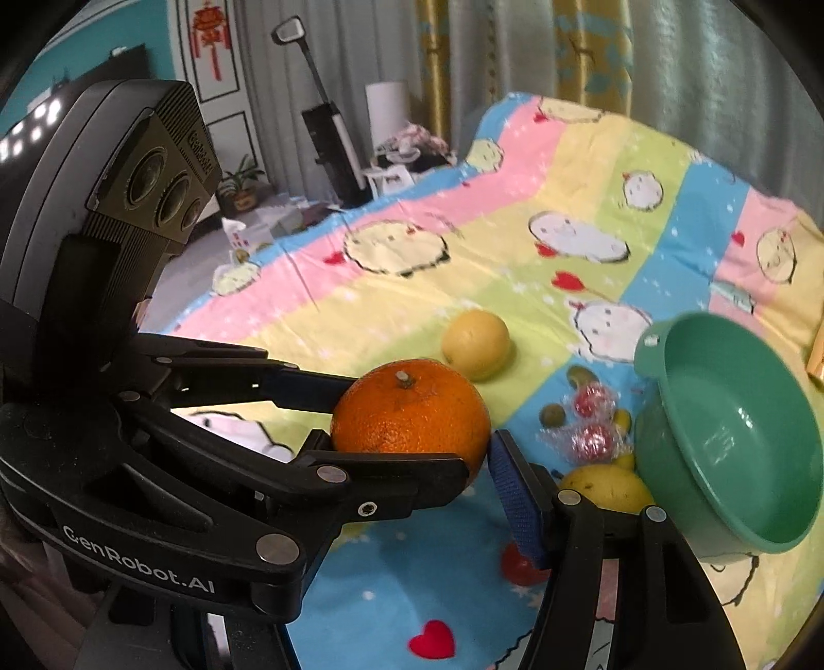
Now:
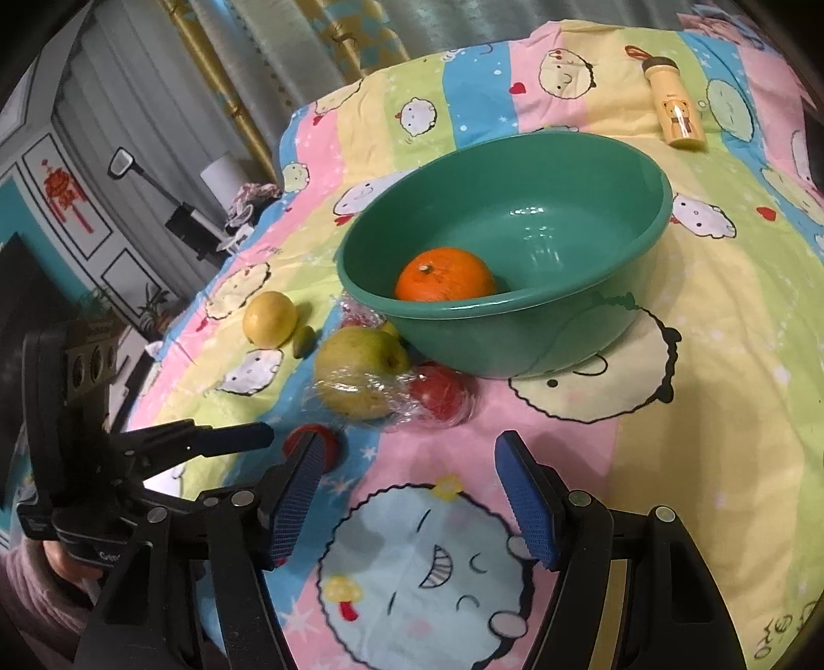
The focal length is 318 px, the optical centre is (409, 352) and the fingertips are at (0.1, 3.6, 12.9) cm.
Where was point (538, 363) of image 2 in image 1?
[715, 556]
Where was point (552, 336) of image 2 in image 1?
[729, 551]
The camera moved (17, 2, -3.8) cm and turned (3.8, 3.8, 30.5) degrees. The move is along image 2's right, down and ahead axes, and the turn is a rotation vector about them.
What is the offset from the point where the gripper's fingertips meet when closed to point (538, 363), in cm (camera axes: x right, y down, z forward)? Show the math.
Same point in image 1: (715, 556)
Lens distortion: too large to triangulate
Estimated depth ≈ 13.9 cm
Right of the camera ≈ 6.0 cm
Down from the camera ≈ 0.5 cm
Offset = (right, down, depth) − fingertips = (6.0, 0.5, 13.9) − (0.1, 3.6, 12.9) = (5.9, -3.1, 1.0) cm
Between the fingers? no
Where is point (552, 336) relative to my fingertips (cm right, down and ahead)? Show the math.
Same point in image 1: (729, 551)
Lens distortion: too large to triangulate
Estimated depth ≈ 12.1 cm
Right of the camera ≈ 5.9 cm
Down from the camera ≈ -0.6 cm
Offset = (right, down, depth) − fingertips = (5.9, -0.6, 12.1) − (0.1, 3.6, 12.9) = (5.8, -4.2, -0.8) cm
Between the fingers? no
